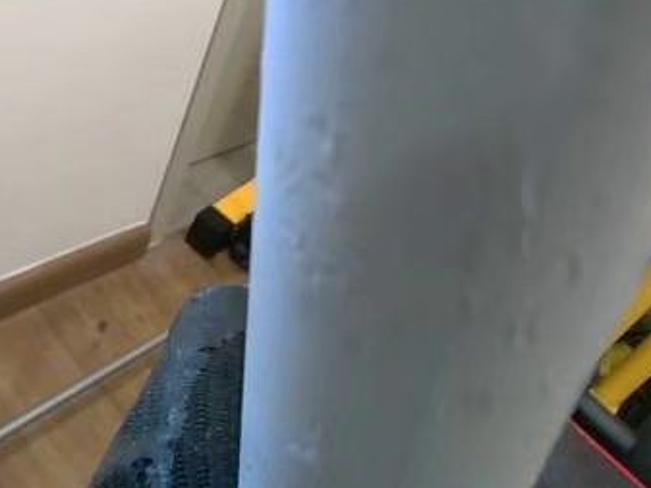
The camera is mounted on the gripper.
The direct distance between the pale handle seen at x=468, y=139 and pixel x=20, y=311 works out to 103.4 cm.
distance from pixel x=211, y=95 to pixel x=72, y=307 is roughly 34.6 cm
The scene depth at the pale handle seen at x=468, y=139 is 4.5 cm.
